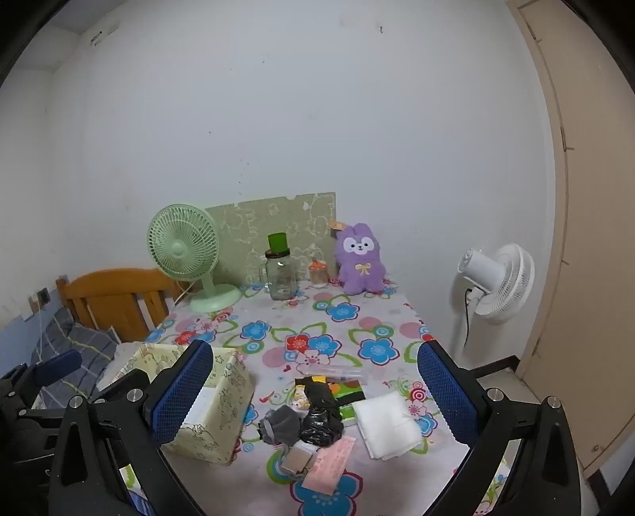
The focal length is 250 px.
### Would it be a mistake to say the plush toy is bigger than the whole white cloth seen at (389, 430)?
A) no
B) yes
A)

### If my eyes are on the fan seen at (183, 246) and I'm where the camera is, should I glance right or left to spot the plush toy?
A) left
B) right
B)

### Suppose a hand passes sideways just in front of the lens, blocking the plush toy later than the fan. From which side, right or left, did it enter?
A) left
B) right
A)

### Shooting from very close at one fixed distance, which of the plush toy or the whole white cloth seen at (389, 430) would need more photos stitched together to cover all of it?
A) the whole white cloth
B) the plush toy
B)

